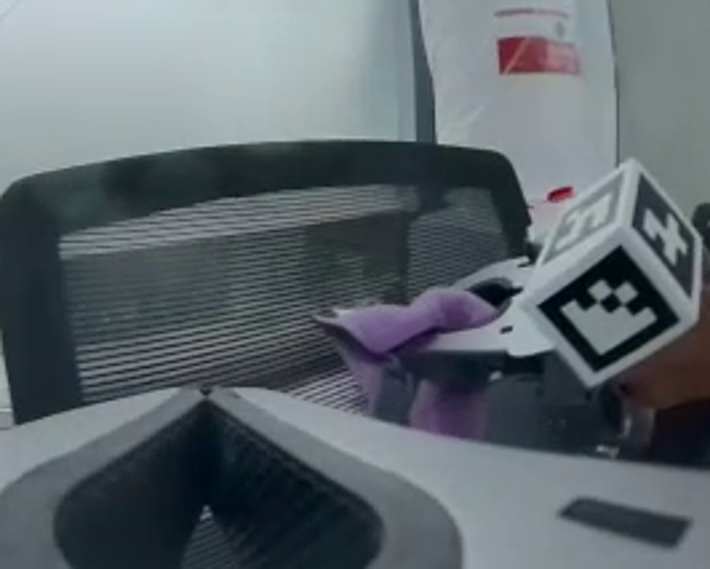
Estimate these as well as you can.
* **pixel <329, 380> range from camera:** 333 mm.
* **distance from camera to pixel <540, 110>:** 626 mm.
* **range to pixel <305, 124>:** 969 mm.
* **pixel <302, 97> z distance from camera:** 942 mm.
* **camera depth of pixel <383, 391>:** 339 mm.
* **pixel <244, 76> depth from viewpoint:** 817 mm.
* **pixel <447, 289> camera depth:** 316 mm.
